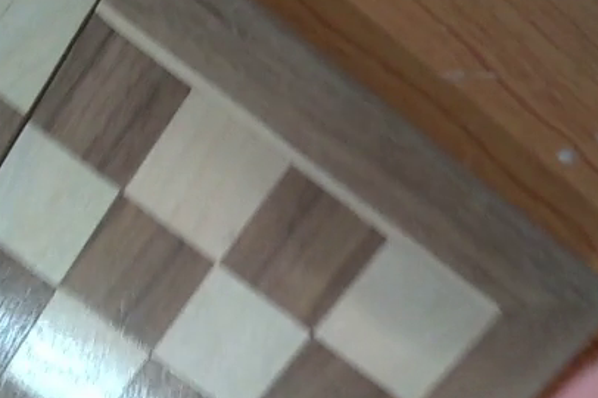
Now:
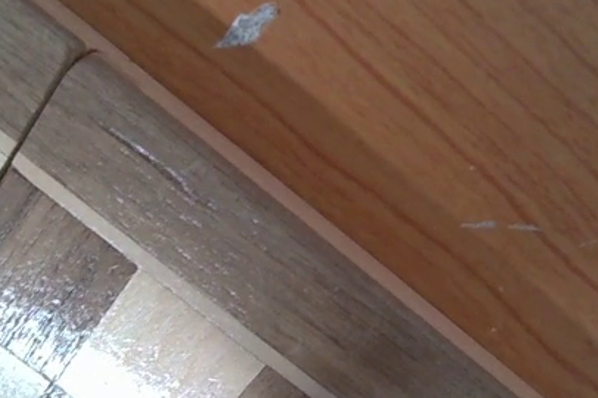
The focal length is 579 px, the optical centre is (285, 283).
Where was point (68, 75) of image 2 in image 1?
out of view
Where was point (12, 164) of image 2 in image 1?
[95, 11]
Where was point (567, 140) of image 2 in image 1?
[515, 3]
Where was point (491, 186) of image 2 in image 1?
[459, 42]
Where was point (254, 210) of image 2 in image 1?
[280, 37]
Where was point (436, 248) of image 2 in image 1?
[418, 95]
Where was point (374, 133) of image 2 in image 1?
[367, 3]
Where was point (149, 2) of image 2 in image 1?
out of view
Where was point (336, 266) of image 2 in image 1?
[343, 79]
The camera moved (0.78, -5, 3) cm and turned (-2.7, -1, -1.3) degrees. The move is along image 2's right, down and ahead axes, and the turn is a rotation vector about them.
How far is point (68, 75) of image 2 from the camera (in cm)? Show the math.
Match in image 1: out of view, so can't triangulate
Depth by eye ~ 9.7 cm
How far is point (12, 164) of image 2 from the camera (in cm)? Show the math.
Match in image 1: (95, 11)
Lens distortion: small
Corrected for the turn = (95, 11) rotated by (2.7, 1, 1.3) degrees = (108, -26)
Parallax in y = -26 - 164 = -190 px
Pixels from centre = -26 - 283 = -309 px
Depth = (focal length * move down - pixels from centre * move ahead) / parallax = (579 * (-5) - (-309) * 3) / (-190) = (-2895 - (-927)) / (-190) = -1968 / (-190) = 10.4 cm
